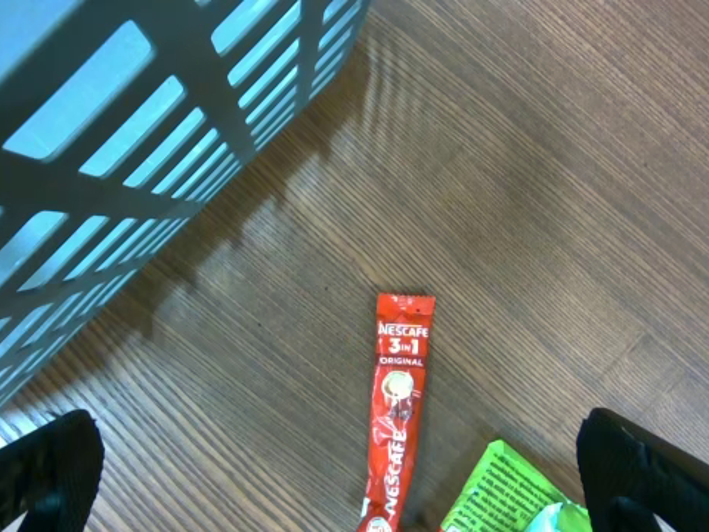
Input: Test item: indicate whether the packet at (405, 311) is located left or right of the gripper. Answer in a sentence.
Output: For alignment with the packet at (405, 311), the direction of travel is right.
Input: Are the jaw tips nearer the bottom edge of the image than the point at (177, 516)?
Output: No.
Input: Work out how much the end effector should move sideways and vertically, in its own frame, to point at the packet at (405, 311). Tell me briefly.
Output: Shift 3.7 cm to the right and 7.7 cm down.
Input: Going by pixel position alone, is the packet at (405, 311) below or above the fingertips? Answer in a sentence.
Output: In the image, the packet at (405, 311) is above the fingertips.
